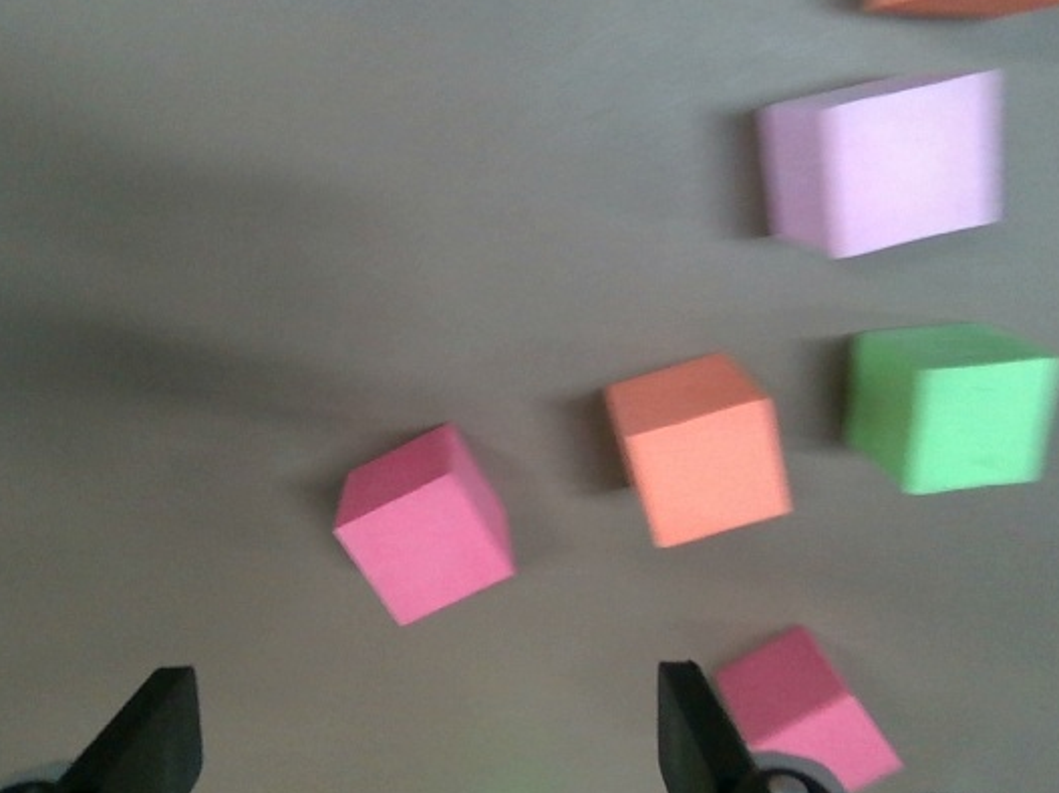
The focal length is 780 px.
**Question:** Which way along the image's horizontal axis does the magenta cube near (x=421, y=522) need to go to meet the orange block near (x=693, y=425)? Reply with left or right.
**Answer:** Right

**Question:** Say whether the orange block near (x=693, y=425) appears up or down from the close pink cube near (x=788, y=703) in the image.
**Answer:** Up

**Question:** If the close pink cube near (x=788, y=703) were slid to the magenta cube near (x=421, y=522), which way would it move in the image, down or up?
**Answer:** Up

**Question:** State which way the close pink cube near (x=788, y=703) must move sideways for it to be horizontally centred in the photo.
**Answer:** Left

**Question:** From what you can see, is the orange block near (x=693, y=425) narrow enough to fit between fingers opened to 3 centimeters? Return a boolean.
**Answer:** False

